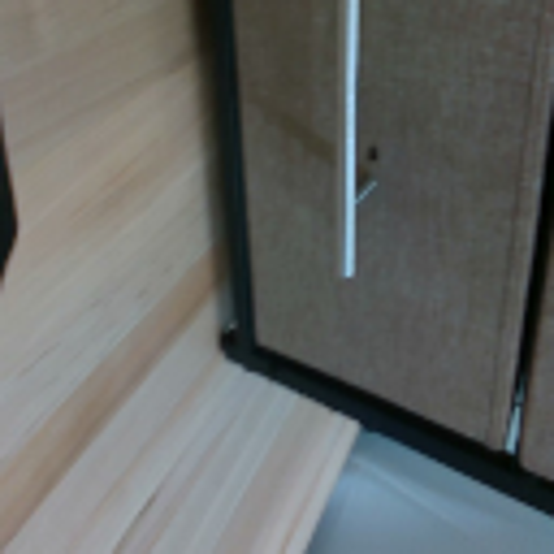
Operator: Determine whether the surface at (28, 400) or the surface at (170, 140) is closer to the camera. Reply in plain English.
Robot: The surface at (28, 400), by the look of it.
Operator: How far does the surface at (110, 404) lie from the point of view of this shot? Give it in inches. No need to be exact. Reply in plain English.
Robot: Depth: 15in.
Operator: what depth is the surface at (391, 132) at
Give it in inches. No need to be exact. Reply in plain English.
Robot: 13in from the camera.
Operator: What's the camera depth reading for the surface at (140, 240)? Give it in inches. No need to be exact. Reply in plain English.
Robot: 15in, roughly.
Operator: Depth reading at the surface at (499, 430)? Give it in inches. No need to be exact. Reply in plain English.
Robot: 14in or so.
Operator: How far does the surface at (491, 283) lie from the point of view of this shot? Give it in inches. No need to be exact. Reply in plain English.
Robot: Around 13in.
